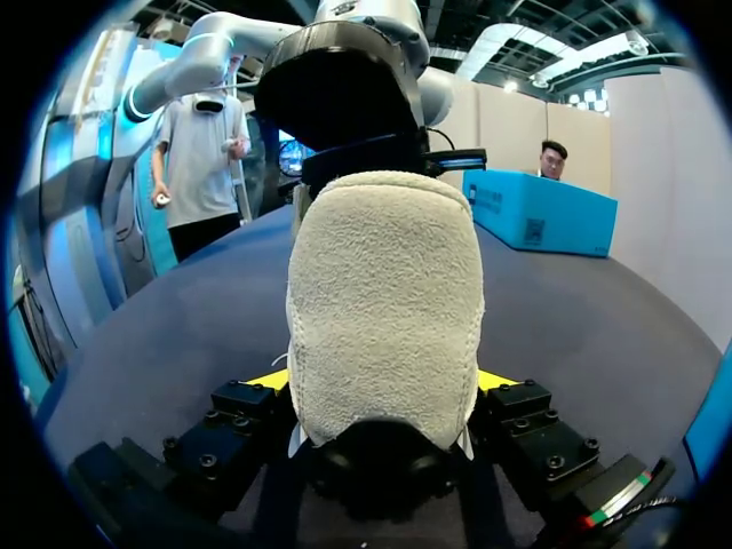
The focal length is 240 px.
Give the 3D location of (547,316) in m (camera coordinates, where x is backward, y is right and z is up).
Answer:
(-0.205, 0.171, -0.036)

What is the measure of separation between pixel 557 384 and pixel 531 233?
1.073 ft

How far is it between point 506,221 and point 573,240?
0.158m

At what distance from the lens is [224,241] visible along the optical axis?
0.459 meters

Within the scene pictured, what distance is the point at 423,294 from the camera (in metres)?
0.061

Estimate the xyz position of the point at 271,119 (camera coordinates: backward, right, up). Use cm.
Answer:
(-9.3, -5.6, 8.3)

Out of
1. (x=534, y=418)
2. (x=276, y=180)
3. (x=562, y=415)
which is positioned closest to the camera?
(x=534, y=418)

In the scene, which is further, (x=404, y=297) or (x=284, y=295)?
(x=284, y=295)

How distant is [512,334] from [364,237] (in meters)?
0.180

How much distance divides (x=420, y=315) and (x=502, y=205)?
1.501ft

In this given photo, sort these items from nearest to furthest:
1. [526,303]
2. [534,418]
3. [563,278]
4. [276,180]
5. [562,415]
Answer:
1. [534,418]
2. [562,415]
3. [526,303]
4. [563,278]
5. [276,180]

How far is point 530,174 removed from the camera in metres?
0.328

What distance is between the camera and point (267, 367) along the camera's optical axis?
153 mm

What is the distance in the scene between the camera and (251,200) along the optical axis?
2.019 m

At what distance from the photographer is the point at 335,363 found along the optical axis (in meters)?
0.061

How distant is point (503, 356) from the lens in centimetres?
16.2

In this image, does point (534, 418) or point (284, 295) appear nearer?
point (534, 418)

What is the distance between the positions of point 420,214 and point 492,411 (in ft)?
0.224

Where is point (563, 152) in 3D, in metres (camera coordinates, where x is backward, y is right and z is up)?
(-1.126, 1.246, 0.884)

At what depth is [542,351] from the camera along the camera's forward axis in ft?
0.526

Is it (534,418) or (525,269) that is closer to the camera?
(534,418)

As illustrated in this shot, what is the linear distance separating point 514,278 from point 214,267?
1.483ft

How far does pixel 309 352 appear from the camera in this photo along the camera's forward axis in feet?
0.211
